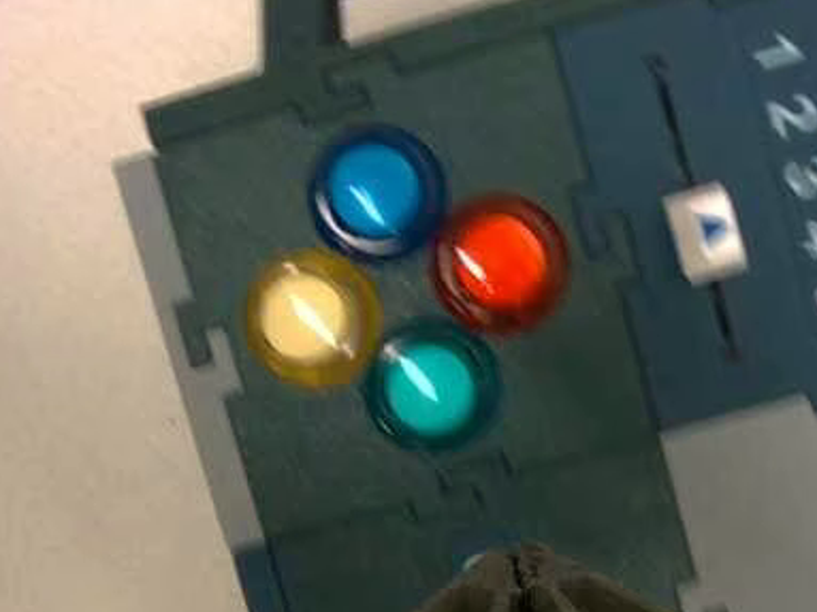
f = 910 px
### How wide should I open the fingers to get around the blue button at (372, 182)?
22 mm

